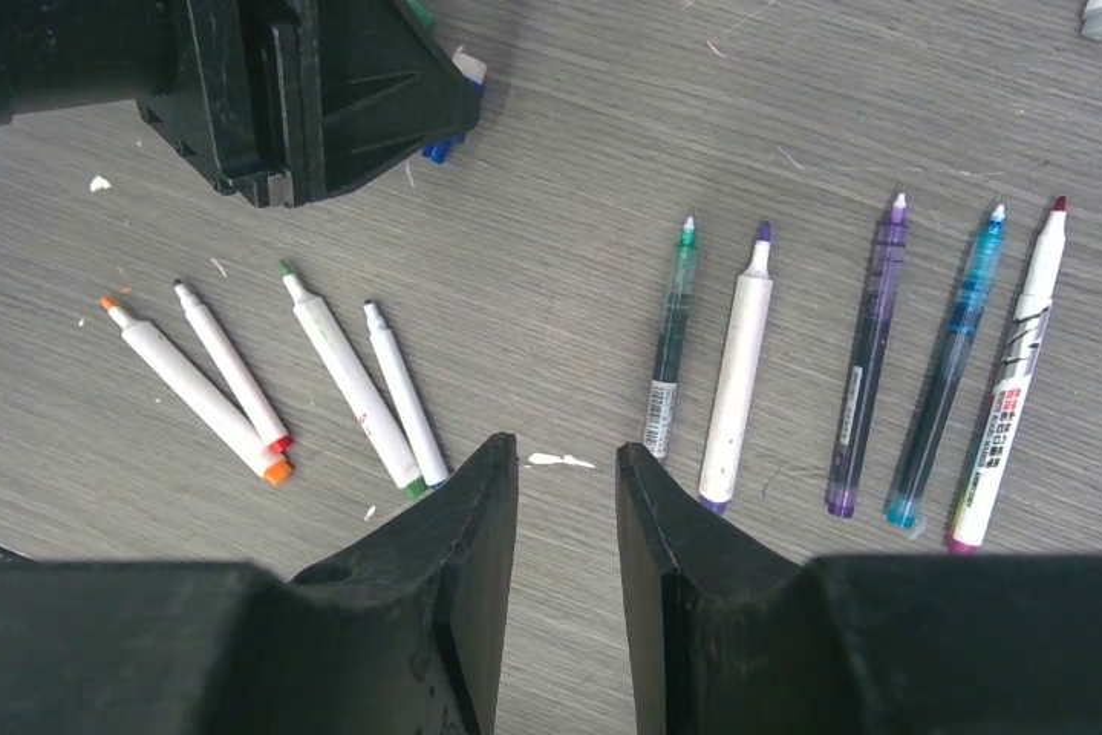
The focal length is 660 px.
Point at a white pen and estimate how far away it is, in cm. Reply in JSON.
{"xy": [140, 333], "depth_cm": 28.5}
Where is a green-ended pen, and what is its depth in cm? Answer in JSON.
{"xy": [658, 420], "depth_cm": 25.6}
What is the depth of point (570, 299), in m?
0.261
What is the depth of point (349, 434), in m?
0.286
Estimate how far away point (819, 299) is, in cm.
24.6
